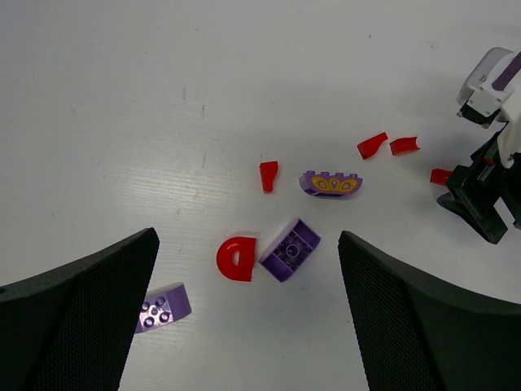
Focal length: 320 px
Horizontally in the frame, is the purple brick seen at (289, 250) to the right or left of the hand? -> right
Gripper needs clearance from the half-disc seen at (236, 258). Right or left? -> right
Would a 11 cm advance of the gripper push its fingertips past the spot where they're even with the purple brick seen at (289, 250)? Return a boolean. -> true
